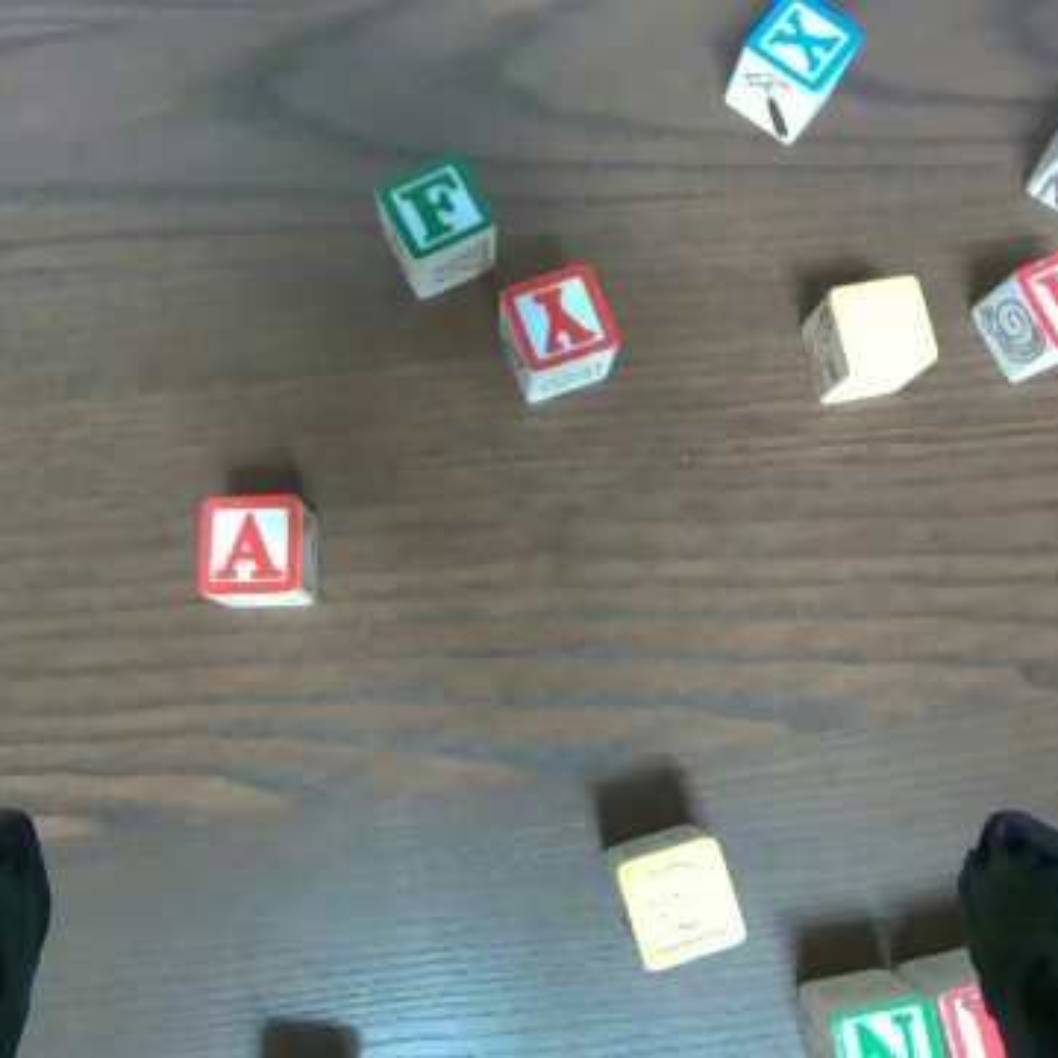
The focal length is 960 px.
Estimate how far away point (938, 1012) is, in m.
0.264
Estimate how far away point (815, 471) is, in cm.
32.7
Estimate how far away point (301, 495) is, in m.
0.324
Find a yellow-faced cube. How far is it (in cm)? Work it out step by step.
Position in the image: (671, 865)
Opposite edges: (626, 912), (726, 879)
Span in pixels = sqrt((726 - 626)^2 + (912 - 879)^2) = 105 px
True span: about 3.0 cm
Distance from the camera = focal length * true span / span in pixels = 960 * 3.0 / 105 = 27.4 cm
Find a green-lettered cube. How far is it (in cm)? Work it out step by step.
Position in the image: (436, 210)
Opposite edges: (412, 171), (466, 279)
Span in pixels = sqrt((466 - 412)^2 + (279 - 171)^2) = 121 px
True span: about 4.0 cm
Distance from the camera = focal length * true span / span in pixels = 960 * 4.0 / 121 = 31.7 cm
